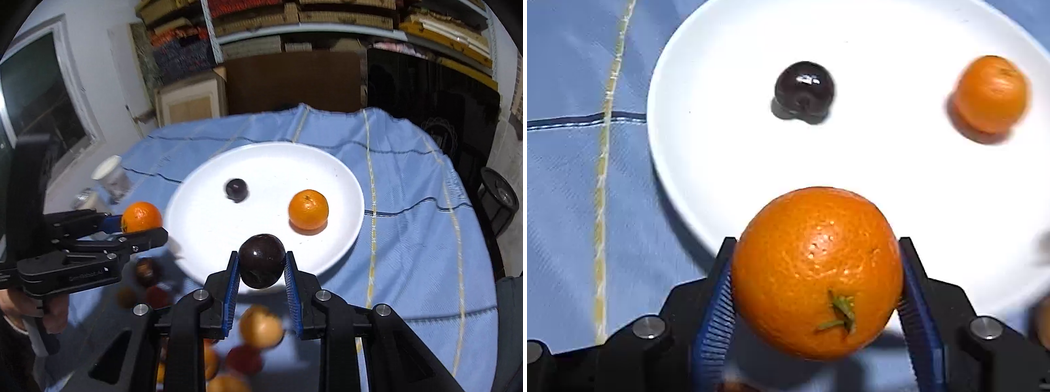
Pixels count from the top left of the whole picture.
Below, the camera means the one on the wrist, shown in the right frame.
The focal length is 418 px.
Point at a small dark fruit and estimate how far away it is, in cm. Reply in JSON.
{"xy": [803, 88], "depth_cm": 22.0}
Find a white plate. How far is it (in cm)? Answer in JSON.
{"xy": [714, 80], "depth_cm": 23.8}
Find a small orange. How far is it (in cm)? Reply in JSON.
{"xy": [992, 94], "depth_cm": 21.8}
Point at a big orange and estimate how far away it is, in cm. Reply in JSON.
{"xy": [817, 273], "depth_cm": 9.0}
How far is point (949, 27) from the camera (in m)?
0.295
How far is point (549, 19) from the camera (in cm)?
28.9
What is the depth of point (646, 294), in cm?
17.5
